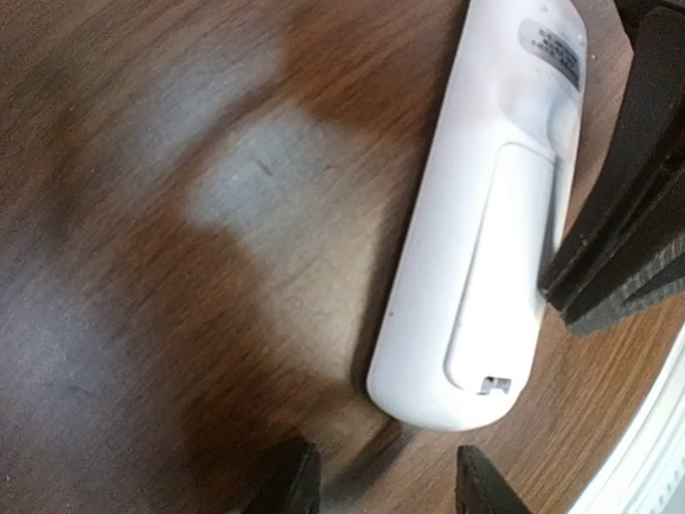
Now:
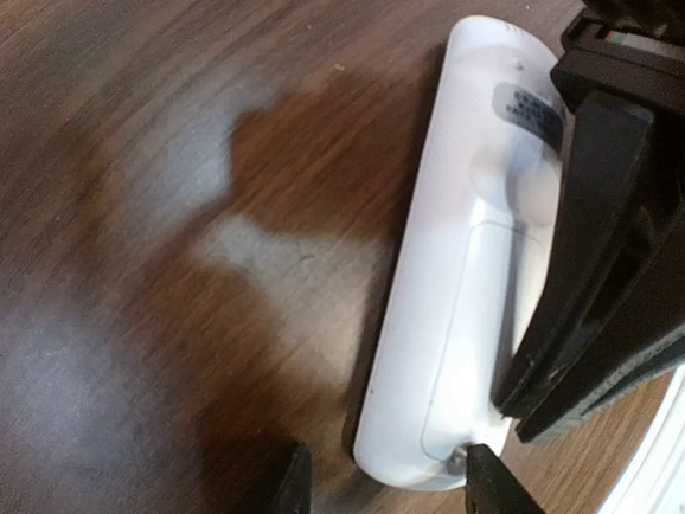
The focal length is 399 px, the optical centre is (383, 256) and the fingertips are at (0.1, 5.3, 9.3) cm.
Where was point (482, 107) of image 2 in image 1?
[510, 37]
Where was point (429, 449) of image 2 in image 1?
[455, 377]
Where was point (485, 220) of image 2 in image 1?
[512, 141]
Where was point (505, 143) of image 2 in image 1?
[531, 72]
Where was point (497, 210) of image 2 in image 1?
[523, 133]
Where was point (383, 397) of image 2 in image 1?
[403, 317]
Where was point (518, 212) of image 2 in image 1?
[542, 137]
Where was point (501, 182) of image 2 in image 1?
[527, 107]
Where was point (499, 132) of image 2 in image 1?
[525, 61]
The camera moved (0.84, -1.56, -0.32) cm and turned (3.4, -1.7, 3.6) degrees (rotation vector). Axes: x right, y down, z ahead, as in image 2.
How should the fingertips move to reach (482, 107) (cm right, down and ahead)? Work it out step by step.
Match in image 1: (510, 37)
Lens distortion: too large to triangulate
Depth by eye ≈ 10.0 cm
Right of the camera ≈ 2.7 cm
Down from the camera ≈ -4.0 cm
Offset = (right, down, depth) − fingertips = (2.7, -4.0, 10.0) − (0.1, 5.3, 9.3) = (2.6, -9.3, 0.7) cm
If I closed now, would that point be between the fingertips? no
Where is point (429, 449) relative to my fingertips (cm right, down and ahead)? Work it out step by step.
Match in image 1: (455, 377)
Lens distortion: too large to triangulate
Depth by eye ≈ 8.8 cm
Right of the camera ≈ 1.1 cm
Down from the camera ≈ 4.7 cm
Offset = (right, down, depth) − fingertips = (1.1, 4.7, 8.8) − (0.1, 5.3, 9.3) = (1.0, -0.6, -0.5) cm
If I closed now, would that point be between the fingertips? yes
